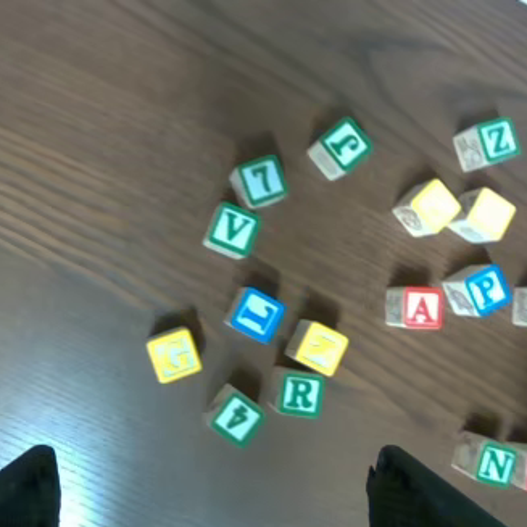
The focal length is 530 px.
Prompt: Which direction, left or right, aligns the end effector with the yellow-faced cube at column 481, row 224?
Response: right

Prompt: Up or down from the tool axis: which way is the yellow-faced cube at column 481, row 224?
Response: down

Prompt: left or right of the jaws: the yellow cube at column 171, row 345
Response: left

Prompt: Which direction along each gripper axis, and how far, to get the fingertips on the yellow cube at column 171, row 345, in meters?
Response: left by 0.026 m, down by 0.118 m, forward by 0.233 m

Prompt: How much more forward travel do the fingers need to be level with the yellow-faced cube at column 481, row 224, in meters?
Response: 0.298 m

